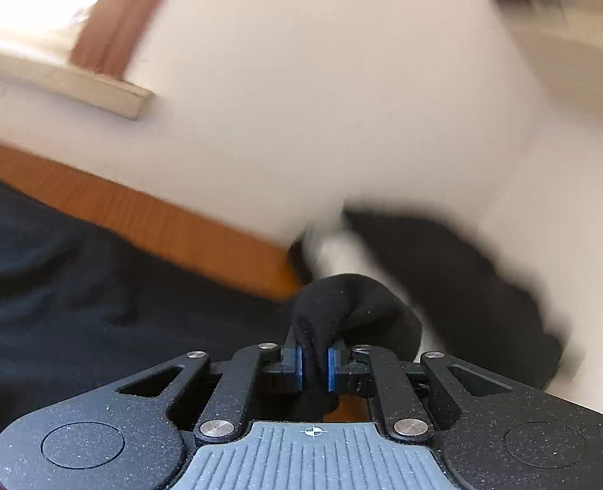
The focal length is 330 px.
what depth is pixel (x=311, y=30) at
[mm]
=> Roughly 314mm from the viewpoint.
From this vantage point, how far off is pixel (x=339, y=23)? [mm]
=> That's 315mm.
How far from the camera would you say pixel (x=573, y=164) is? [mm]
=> The depth is 406mm.
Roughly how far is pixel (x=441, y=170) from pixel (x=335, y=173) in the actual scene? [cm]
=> Somewhere around 16.8cm.
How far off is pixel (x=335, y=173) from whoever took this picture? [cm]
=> Close to 41.4cm.
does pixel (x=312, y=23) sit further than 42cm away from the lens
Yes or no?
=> No
